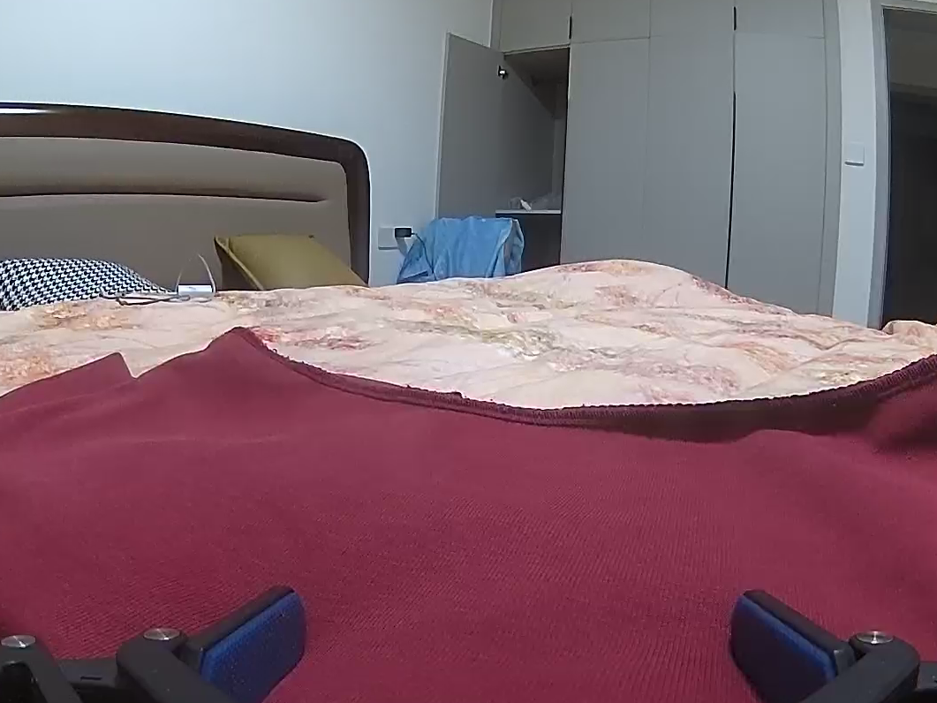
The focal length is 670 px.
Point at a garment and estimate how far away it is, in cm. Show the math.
Pixel: (454, 245)
Opposite edges: (407, 250), (523, 244)
Span in pixels = √((523 - 407)² + (250 - 244)²) = 116 px
True span ≈ 52.2 cm
Distance = focal length × true span / span in pixels = 670 × 52.2 / 116 = 301.5 cm
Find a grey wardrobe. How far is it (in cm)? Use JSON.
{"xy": [665, 94], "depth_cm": 274.8}
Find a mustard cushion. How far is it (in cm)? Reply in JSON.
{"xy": [253, 261], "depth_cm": 176.7}
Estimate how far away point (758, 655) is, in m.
0.125
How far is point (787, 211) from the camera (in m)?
2.619
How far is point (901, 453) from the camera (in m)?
0.236
